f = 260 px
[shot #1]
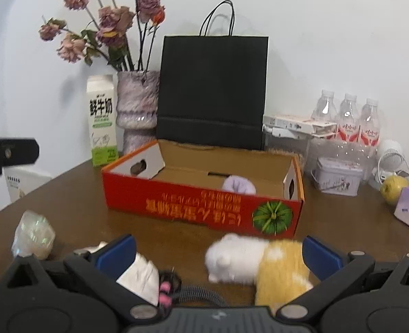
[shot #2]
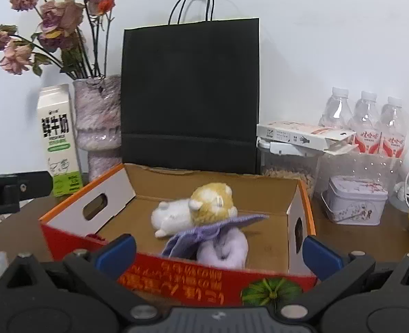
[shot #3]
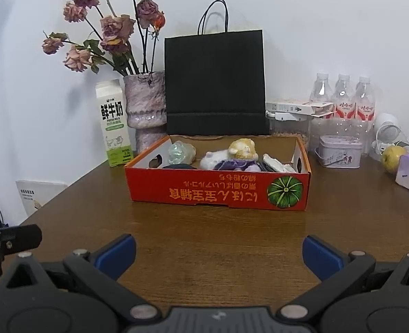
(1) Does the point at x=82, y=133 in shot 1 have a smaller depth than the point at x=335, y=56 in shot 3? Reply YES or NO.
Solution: NO
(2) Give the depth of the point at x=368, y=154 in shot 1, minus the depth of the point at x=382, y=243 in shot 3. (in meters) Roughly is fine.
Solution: 0.25
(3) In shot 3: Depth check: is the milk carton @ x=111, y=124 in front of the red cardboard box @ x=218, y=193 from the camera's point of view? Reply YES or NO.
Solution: NO
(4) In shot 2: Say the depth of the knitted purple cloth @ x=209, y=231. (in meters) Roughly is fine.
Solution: 0.26
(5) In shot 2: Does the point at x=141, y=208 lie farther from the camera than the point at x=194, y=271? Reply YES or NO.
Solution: YES
